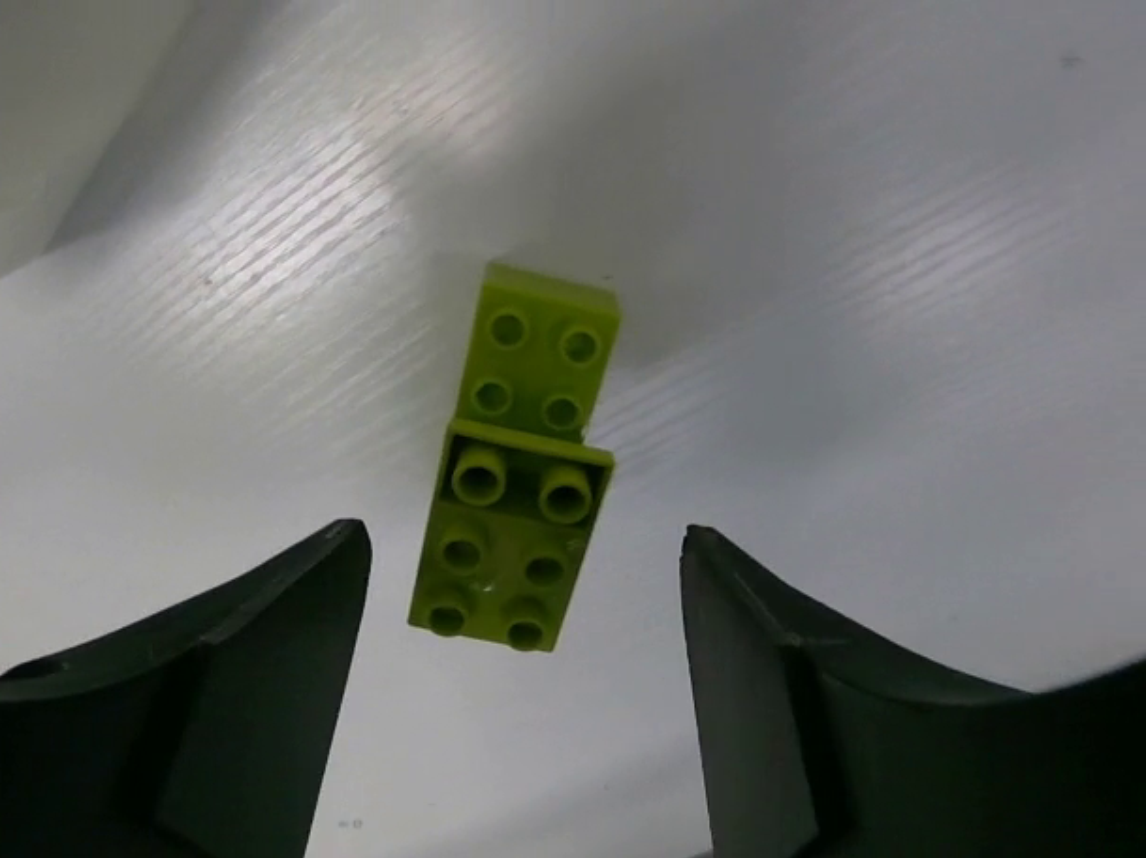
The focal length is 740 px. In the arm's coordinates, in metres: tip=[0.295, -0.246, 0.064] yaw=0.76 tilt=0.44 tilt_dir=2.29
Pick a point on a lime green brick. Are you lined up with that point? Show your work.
Lime green brick: pixel (546, 330)
Going straight down, the gripper lands at: (514, 534)
Offset right in the picture ≈ 0.006 m
Offset up in the picture ≈ 0.037 m
Picture right, in the arm's axes = (cos(yaw), sin(yaw)) = (cos(0.76), sin(0.76)) = (0.725, 0.689)
Picture up, in the arm's axes = (-sin(yaw), cos(yaw)) = (-0.689, 0.725)
Move = offset right × picture right + offset up × picture up = 0.006 × (0.725, 0.689) + 0.037 × (-0.689, 0.725) = (-0.021, 0.031) m
Target = tip + move = (0.295, -0.246) + (-0.021, 0.031) = (0.274, -0.215) m
Length of the move = √((-0.021)² + 0.031²) = 0.037 m
Lined up (within 0.02 m)? 0.037 ≥ 0.02, so no
